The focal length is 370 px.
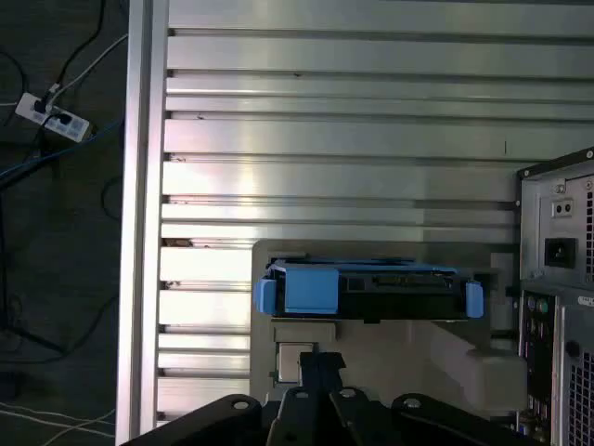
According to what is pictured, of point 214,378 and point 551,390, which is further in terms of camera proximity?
point 214,378

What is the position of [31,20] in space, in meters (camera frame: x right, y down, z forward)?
(-0.870, -0.680, 1.204)

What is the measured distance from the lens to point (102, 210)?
1174 millimetres

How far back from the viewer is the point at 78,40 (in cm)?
120.4

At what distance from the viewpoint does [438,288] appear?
18.7 cm

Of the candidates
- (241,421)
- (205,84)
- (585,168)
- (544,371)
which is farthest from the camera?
(205,84)

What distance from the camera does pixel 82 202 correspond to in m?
1.17

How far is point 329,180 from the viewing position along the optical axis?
346 millimetres

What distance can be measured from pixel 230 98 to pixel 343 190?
0.14 m

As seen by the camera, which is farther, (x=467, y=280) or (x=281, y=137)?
(x=281, y=137)

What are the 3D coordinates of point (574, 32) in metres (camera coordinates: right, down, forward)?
(0.270, -0.188, 0.352)

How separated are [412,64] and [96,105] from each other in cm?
115.5

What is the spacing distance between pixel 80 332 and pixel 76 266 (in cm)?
21.0

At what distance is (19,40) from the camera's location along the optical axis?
1197 mm

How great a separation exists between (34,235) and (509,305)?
1320 millimetres

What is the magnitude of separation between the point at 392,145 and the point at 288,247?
0.14 metres

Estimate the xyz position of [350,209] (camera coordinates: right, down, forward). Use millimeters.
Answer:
(52, -17, 345)

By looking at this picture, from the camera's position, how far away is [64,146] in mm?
1180

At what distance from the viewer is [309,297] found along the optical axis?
182 millimetres

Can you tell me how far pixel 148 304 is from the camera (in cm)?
34.0

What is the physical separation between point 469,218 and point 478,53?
0.16 m

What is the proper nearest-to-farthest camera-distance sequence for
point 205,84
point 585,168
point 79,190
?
point 585,168, point 205,84, point 79,190

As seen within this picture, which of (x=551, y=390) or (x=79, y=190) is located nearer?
(x=551, y=390)
